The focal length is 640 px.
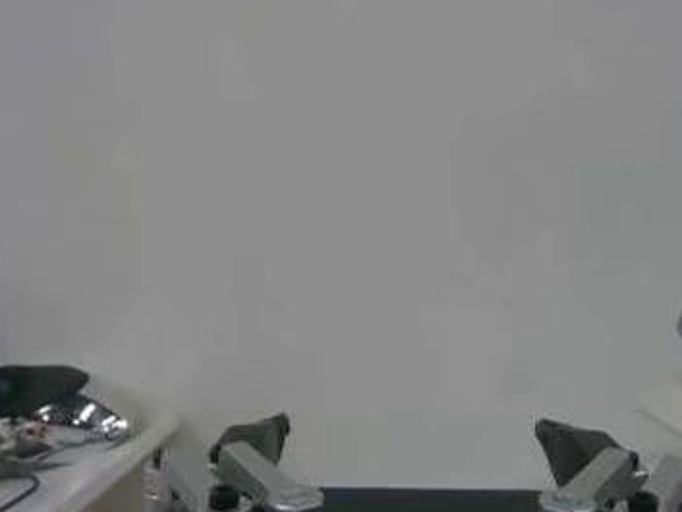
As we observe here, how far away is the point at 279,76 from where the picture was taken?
2.275 feet

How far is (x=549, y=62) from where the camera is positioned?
649mm

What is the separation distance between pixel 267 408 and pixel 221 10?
1.434ft

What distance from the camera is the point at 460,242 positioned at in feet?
2.220

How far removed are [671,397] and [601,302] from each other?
332mm

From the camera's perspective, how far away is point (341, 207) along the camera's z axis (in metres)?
0.693

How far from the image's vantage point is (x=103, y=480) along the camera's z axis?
0.569m

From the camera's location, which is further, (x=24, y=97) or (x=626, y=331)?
(x=24, y=97)

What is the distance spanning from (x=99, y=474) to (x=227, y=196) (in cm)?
30.6

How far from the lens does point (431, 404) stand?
694 millimetres

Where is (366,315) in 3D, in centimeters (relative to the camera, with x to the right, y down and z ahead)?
(2.9, 6.6, 69.8)

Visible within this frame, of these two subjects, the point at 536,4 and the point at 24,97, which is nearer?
the point at 536,4

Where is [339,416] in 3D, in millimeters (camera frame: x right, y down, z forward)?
(-1, 180, 711)

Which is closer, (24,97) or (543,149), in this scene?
(543,149)

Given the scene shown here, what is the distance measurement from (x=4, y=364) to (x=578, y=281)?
0.655 metres

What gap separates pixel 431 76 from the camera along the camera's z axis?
0.669 m

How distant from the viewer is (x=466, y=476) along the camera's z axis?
0.695 m

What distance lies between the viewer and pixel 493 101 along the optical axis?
2.168 ft

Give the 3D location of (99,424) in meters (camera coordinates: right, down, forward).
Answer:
(-0.248, 0.174, 0.671)

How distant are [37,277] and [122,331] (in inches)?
4.52

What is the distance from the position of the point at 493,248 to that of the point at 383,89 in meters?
0.205
